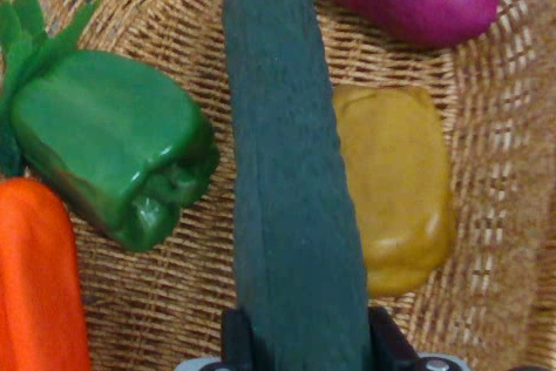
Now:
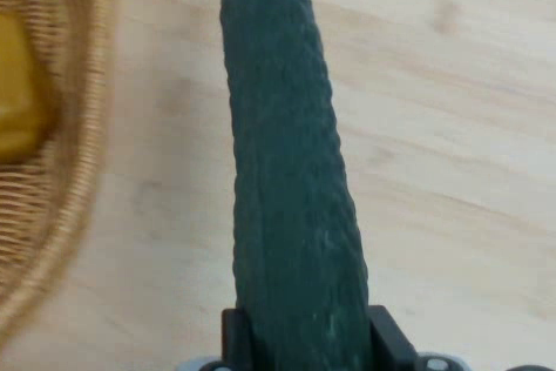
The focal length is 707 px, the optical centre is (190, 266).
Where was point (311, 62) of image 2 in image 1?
moved
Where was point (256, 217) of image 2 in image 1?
moved
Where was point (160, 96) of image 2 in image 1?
out of view
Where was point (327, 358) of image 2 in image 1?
moved
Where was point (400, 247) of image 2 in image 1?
out of view
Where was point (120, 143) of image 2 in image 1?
hidden
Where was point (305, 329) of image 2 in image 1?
moved
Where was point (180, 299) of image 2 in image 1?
out of view
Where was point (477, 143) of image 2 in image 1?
out of view
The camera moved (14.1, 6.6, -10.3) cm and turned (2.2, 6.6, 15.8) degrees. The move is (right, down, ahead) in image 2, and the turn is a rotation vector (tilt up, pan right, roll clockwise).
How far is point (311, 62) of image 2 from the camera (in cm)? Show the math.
Same point in image 1: it moved, so can't triangulate
Estimated depth ≈ 21.3 cm
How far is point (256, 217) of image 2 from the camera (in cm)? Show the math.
Same point in image 1: it moved, so can't triangulate
Estimated depth ≈ 19.0 cm
